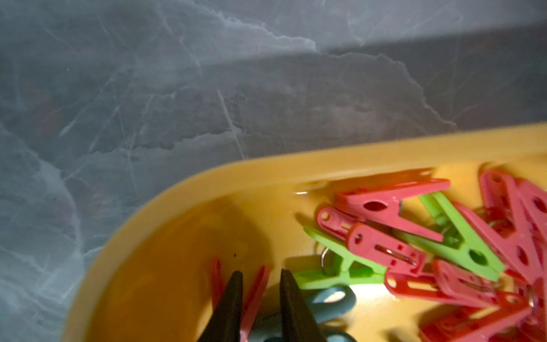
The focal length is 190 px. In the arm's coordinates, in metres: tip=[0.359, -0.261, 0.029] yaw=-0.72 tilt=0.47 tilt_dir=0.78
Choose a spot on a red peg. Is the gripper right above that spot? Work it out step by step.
Red peg: pixel (255, 293)
Spot straight below the gripper: (264, 277)
Gap right in the image ≈ -0.005 m
Gap up in the image ≈ -0.007 m
Image right, in the arm's axes = (cos(yaw), sin(yaw)) = (cos(-0.72), sin(-0.72)) = (0.752, -0.659)
Image up, in the arm's axes = (-sin(yaw), cos(yaw)) = (0.659, 0.752)
Move = gap right × image right + gap up × image up = -0.005 × (0.752, -0.659) + (-0.007) × (0.659, 0.752) = (-0.008, -0.002) m
New position = tip + move = (0.359, -0.261) + (-0.008, -0.002) = (0.351, -0.263) m
Distance to move = √((-0.008)² + (-0.002)²) = 0.008 m
Lined up (within 0.02 m)? 0.008 < 0.02, so yes
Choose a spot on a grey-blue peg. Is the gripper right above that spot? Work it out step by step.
Grey-blue peg: pixel (331, 299)
Spot straight below the gripper: (264, 277)
Gap right in the image ≈ 0.035 m
Gap up in the image ≈ -0.013 m
Image right, in the arm's axes = (cos(yaw), sin(yaw)) = (cos(-0.72), sin(-0.72)) = (0.752, -0.659)
Image up, in the arm's axes = (-sin(yaw), cos(yaw)) = (0.659, 0.752)
Move = gap right × image right + gap up × image up = 0.035 × (0.752, -0.659) + (-0.013) × (0.659, 0.752) = (0.018, -0.033) m
New position = tip + move = (0.359, -0.261) + (0.018, -0.033) = (0.377, -0.294) m
Distance to move = √(0.018² + (-0.033)²) = 0.038 m
Lined up (within 0.02 m)? 0.038 ≥ 0.02, so no
